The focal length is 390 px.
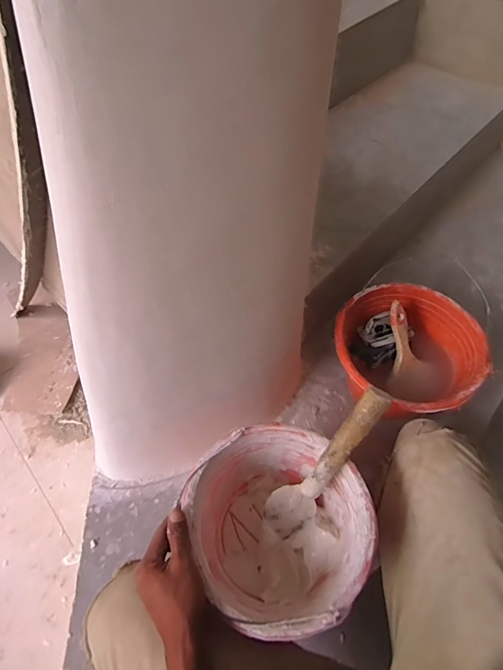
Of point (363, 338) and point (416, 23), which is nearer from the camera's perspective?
point (363, 338)

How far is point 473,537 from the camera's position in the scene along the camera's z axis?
1.602 feet

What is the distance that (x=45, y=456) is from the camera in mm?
1086

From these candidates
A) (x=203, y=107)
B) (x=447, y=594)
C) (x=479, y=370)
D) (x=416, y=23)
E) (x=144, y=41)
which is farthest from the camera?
(x=416, y=23)

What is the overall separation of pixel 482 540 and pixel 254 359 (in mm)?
366

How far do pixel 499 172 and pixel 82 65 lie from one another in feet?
4.172

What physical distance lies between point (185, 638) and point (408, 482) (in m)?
0.357

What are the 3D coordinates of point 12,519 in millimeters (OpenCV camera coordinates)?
(-599, 462, 985)

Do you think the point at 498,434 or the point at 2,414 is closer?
the point at 498,434

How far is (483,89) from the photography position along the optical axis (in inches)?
43.77

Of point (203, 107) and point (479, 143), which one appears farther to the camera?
point (479, 143)

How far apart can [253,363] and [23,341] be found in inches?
41.83

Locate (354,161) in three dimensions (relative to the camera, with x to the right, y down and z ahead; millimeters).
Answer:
(242, -409, 925)

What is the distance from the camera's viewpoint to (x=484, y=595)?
455 millimetres

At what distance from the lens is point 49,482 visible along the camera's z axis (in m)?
1.042

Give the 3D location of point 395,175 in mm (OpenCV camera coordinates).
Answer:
(324, -360, 886)

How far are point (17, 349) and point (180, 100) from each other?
130.0cm

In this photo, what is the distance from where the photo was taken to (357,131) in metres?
1.004

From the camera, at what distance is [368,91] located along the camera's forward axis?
3.725ft

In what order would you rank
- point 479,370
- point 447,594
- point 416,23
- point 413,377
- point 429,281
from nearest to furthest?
1. point 447,594
2. point 479,370
3. point 413,377
4. point 429,281
5. point 416,23

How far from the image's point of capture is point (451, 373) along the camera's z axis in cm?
71.4

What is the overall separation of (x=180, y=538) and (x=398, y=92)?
4.077 ft

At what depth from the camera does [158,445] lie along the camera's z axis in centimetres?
63.5
